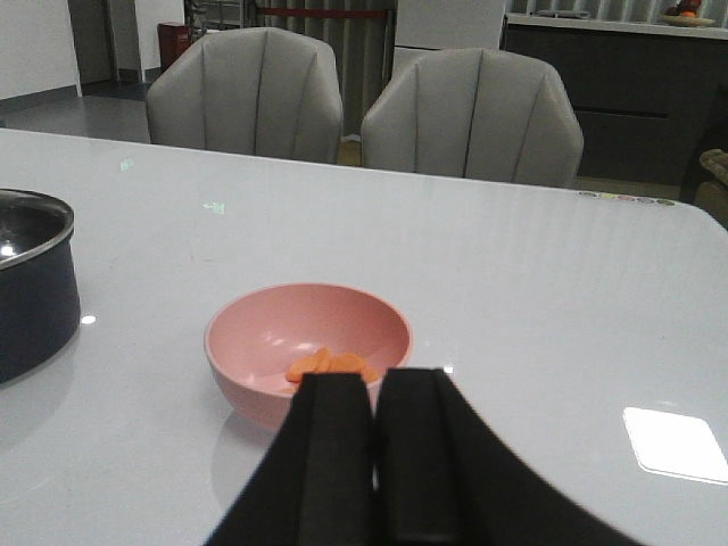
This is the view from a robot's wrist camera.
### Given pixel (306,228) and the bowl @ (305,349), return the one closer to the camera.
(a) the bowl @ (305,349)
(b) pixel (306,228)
a

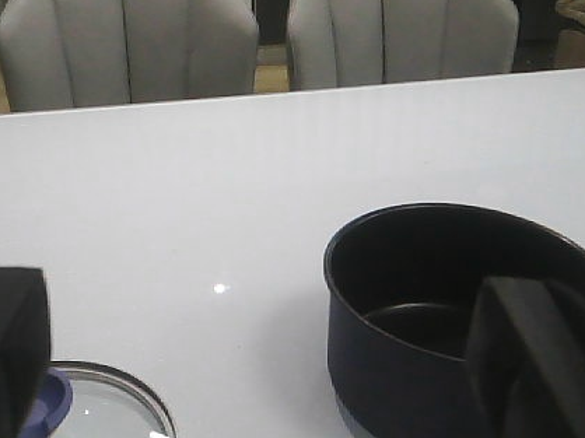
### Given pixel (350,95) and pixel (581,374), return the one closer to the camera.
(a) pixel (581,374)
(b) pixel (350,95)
a

